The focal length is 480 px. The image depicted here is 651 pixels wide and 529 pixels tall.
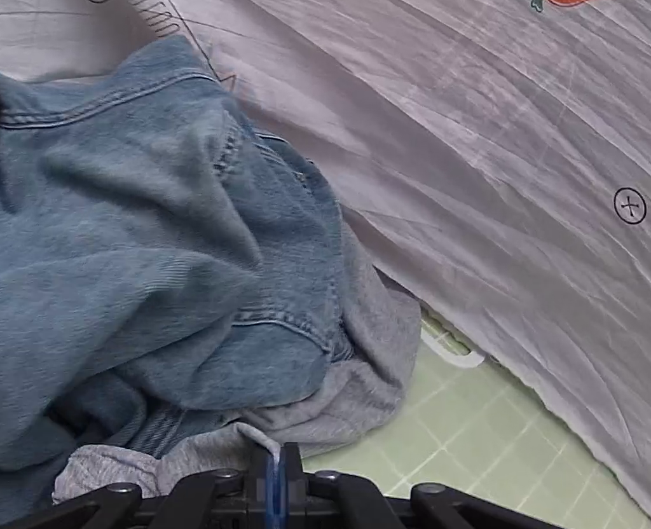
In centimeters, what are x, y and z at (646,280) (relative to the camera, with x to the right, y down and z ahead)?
(25.9, 0.2, 32.1)

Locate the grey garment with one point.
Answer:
[176,460]

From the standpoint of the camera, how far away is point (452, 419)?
35.3 cm

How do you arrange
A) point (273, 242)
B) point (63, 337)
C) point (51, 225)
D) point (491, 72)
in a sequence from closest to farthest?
point (63, 337) < point (51, 225) < point (273, 242) < point (491, 72)

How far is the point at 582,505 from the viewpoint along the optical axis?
0.32 meters

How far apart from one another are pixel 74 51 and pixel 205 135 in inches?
10.35

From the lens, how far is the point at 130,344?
192 mm

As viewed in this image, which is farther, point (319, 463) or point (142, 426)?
point (319, 463)

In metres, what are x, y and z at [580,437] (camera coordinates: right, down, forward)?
(0.240, 0.148, 0.372)

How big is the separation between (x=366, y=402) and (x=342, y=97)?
26.0 cm

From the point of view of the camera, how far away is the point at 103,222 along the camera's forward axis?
0.20 metres

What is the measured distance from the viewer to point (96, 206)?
0.22 m

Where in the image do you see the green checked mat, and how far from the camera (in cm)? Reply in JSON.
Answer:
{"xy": [500, 450], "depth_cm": 34.1}

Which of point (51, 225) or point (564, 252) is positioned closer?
point (51, 225)

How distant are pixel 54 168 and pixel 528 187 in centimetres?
34.0

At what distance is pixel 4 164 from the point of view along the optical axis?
0.21 m

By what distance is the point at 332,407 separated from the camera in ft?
1.03

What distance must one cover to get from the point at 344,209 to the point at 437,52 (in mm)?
171

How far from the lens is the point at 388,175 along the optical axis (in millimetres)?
430
